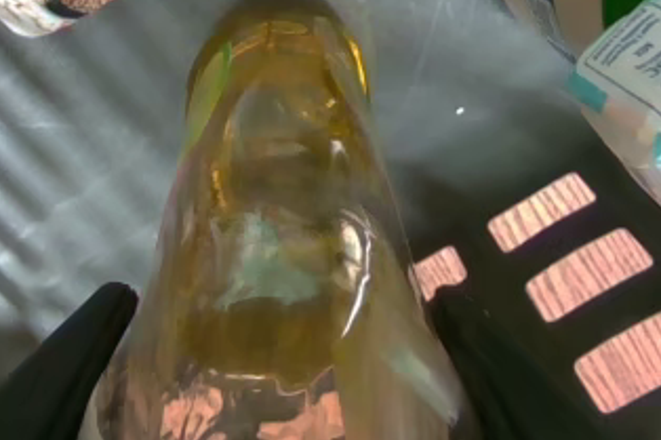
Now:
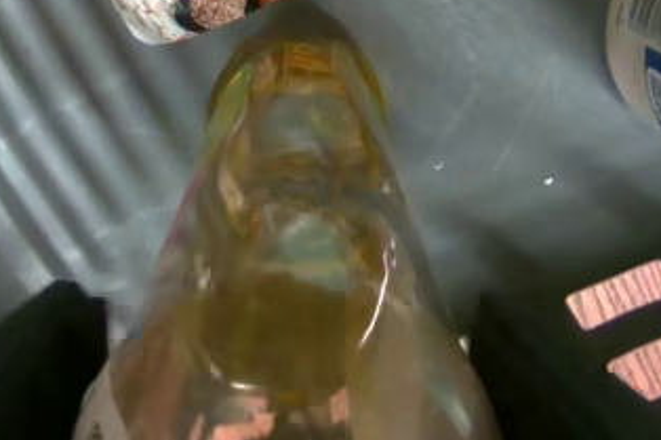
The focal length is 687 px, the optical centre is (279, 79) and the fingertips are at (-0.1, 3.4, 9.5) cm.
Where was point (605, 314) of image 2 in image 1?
[524, 233]
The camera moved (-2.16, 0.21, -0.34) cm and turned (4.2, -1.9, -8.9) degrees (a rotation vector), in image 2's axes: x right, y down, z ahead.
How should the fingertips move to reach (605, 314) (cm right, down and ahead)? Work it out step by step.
In image 1: (524, 233)
Lens distortion: small
Corrected for the turn = (524, 233) rotated by (-4.2, 1.9, 8.9) degrees = (524, 328)
Disparity in x = 524 - 605 = -81 px
Pixels from centre = 524 - 279 = 245 px
Depth = (focal length * move right - pixels from centre * move ahead) / disparity = (687 * (-2.16) - 245 * (-0.34)) / (-81) = (-1483.92 - (-83.3)) / (-81) = -1400.62 / (-81) = 17.3 cm
Right of the camera = (x - centre x) * depth / focal length = (605 - 279) * 17.3 / 687 = 8.2 cm
Down from the camera = (y - centre y) * depth / focal length = (314 - 79) * 17.3 / 687 = 5.9 cm
Offset = (right, down, depth) - fingertips = (8.2, 5.9, 17.3) - (-0.1, 3.4, 9.5) = (8.3, 2.5, 7.8) cm
Between the fingers? no
